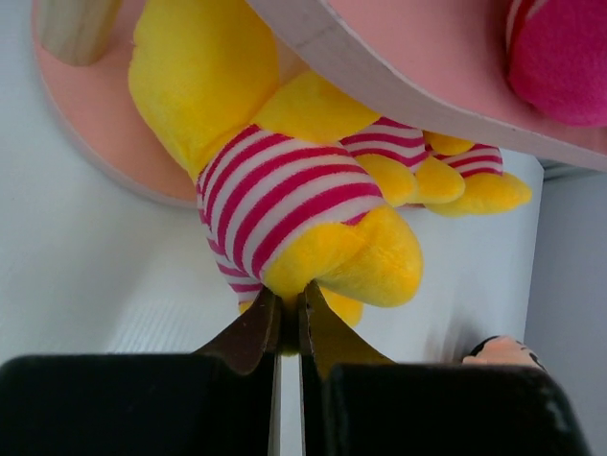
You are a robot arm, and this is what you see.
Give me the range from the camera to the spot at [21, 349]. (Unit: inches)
7.4
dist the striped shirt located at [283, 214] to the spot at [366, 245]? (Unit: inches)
1.2
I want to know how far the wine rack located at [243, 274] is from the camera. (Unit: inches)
Wine rack not found
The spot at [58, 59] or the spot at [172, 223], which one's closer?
spot at [58, 59]
